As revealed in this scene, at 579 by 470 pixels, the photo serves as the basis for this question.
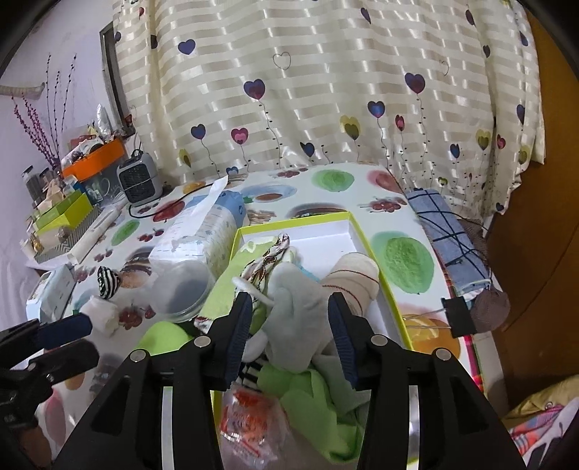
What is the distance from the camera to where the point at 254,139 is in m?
0.59

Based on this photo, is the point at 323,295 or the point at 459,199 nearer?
the point at 323,295

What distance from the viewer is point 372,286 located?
0.595ft

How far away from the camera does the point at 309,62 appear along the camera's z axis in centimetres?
43.0

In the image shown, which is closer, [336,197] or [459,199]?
[336,197]

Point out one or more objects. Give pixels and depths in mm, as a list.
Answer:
- beige rolled sock [356,276]: 181 mm
- green-rimmed white box [358,233]: 255 mm
- grey sock [293,321]: 128 mm
- folded blue checked cloth [445,238]: 490 mm
- patterned cloth [269,259]: 187 mm

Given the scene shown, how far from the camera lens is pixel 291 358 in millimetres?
124

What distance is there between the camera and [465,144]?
48.9cm

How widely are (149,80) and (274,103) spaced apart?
15.20 inches

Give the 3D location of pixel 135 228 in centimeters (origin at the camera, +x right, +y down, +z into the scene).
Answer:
(-34.8, -3.2, 42.3)

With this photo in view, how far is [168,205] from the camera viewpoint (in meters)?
0.48

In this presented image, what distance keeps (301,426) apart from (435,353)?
0.286ft

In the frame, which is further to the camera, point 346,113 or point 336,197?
point 346,113

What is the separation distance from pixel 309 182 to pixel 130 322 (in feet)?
1.31

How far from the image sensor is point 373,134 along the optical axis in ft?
1.73

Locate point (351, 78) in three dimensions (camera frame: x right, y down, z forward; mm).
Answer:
(164, -420, 441)

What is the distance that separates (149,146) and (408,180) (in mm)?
826

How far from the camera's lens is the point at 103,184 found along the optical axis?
603mm
